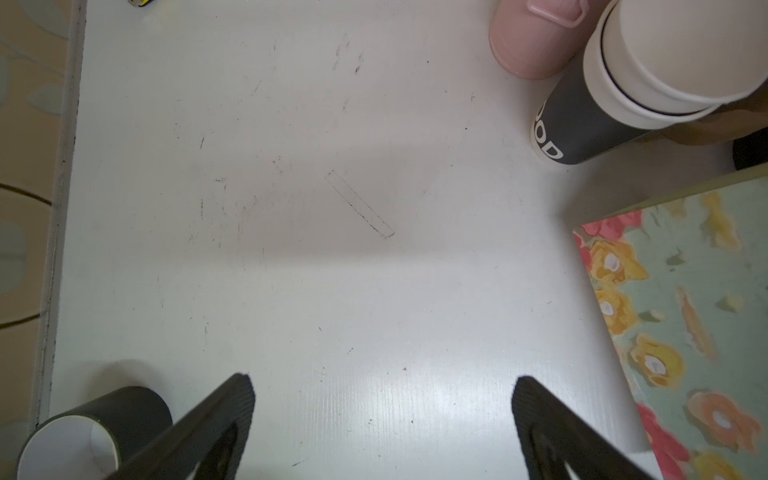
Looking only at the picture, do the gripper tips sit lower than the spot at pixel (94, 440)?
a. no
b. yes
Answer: a
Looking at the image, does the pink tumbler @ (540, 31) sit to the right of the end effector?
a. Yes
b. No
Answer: a
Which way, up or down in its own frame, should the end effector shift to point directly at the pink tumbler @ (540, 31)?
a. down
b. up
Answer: b
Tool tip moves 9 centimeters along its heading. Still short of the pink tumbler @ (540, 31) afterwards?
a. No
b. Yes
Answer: b
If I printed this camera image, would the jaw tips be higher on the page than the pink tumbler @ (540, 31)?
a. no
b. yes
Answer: a
